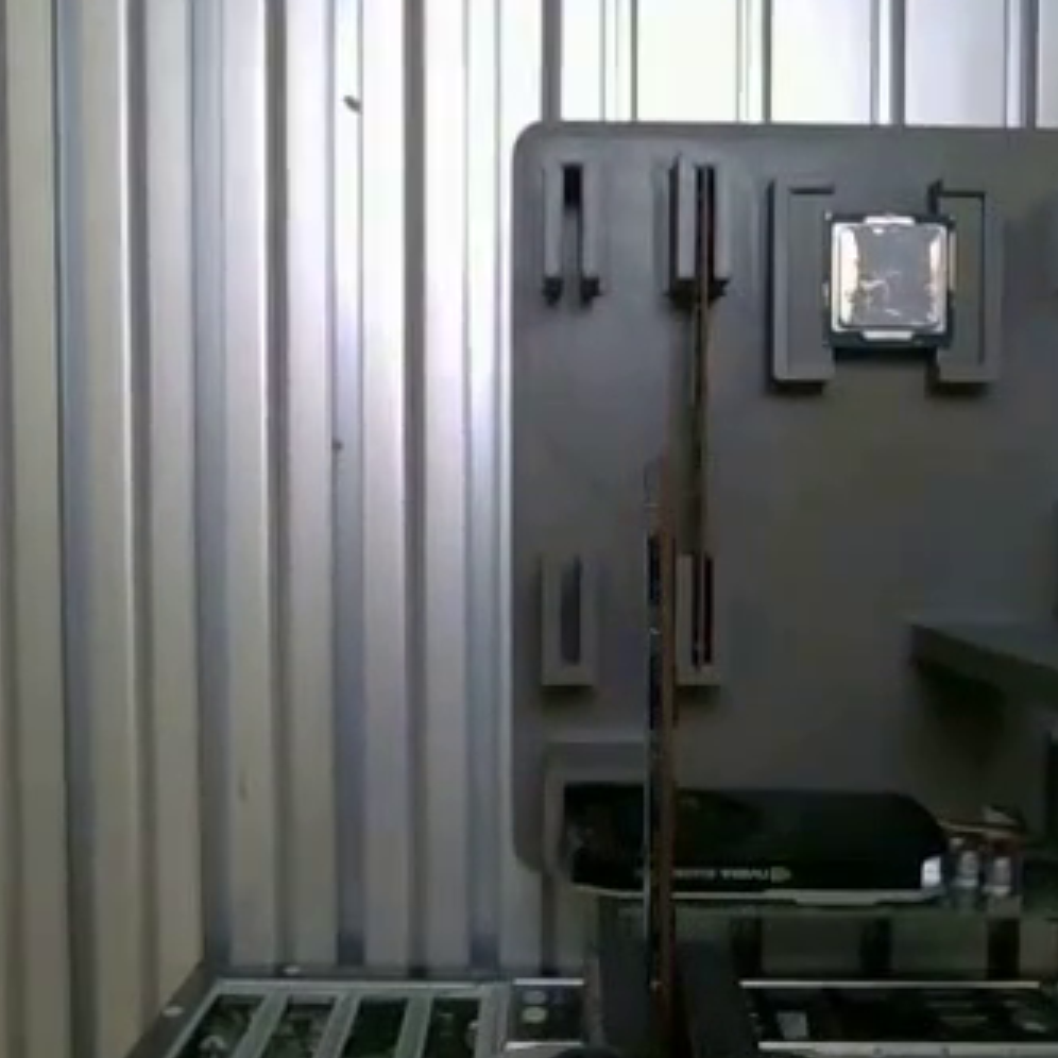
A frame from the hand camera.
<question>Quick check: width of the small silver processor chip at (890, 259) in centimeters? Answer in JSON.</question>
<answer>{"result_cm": 3.4}</answer>
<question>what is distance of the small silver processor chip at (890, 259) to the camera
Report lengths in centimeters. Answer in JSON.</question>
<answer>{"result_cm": 34.7}</answer>
